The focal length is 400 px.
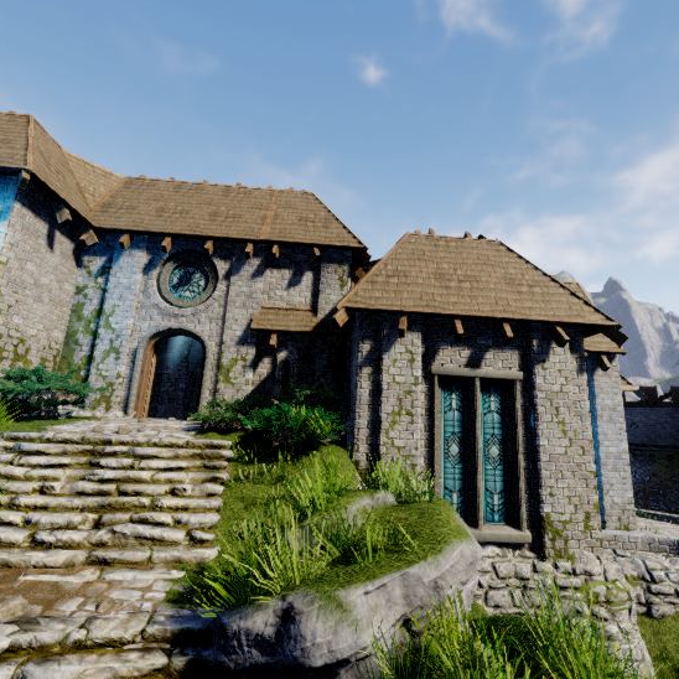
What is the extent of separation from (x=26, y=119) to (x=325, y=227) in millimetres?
9750

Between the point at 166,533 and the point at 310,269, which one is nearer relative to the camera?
the point at 166,533

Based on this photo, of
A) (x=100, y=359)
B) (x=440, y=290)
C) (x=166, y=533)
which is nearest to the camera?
(x=166, y=533)

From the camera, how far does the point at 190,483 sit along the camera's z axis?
7941mm

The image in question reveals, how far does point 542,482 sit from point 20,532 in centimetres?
1010

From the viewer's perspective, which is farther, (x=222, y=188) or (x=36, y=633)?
(x=222, y=188)

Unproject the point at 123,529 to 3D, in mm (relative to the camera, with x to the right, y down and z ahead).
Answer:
(-3402, 2994, 6444)

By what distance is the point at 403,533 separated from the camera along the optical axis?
4.99m

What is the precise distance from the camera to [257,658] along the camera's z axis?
4.02 meters

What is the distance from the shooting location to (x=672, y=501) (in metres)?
24.6

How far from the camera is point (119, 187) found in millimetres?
14995

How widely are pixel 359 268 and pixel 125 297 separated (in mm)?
7835

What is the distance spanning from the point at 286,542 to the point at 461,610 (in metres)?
2.07

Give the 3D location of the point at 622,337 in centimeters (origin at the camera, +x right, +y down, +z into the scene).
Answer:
(705, -6, 962)

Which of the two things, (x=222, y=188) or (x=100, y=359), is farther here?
(x=222, y=188)

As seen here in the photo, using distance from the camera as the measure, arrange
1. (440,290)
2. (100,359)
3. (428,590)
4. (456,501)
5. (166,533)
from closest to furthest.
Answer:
(428,590)
(166,533)
(456,501)
(440,290)
(100,359)

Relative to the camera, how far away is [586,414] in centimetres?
981

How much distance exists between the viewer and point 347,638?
147 inches

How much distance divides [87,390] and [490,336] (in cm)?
1049

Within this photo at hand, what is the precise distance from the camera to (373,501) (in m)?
6.02

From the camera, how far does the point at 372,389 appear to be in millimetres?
9731

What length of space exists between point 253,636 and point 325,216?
42.2 ft

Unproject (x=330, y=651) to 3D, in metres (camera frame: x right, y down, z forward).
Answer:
(-0.08, 2.84, 3.69)
